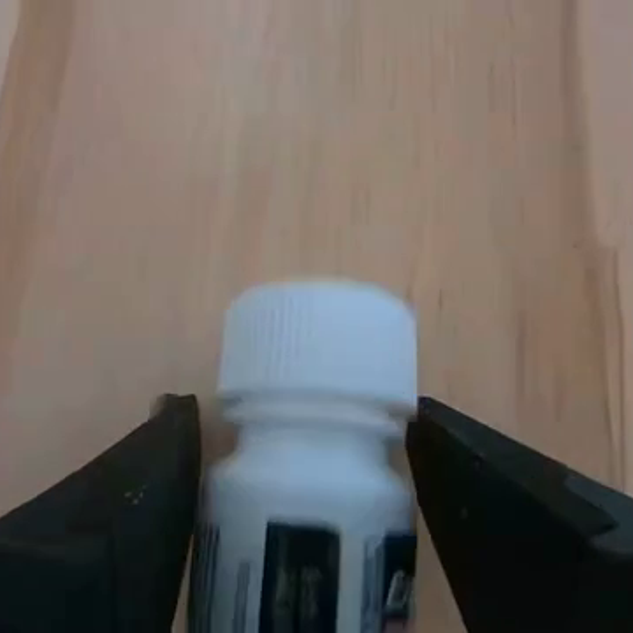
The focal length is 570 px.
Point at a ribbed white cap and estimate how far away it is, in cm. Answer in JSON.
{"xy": [319, 334], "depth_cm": 8.4}
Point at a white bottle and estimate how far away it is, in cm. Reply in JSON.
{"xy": [303, 561], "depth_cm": 7.3}
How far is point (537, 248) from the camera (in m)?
0.126
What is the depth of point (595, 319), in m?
0.122
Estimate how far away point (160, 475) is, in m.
0.075
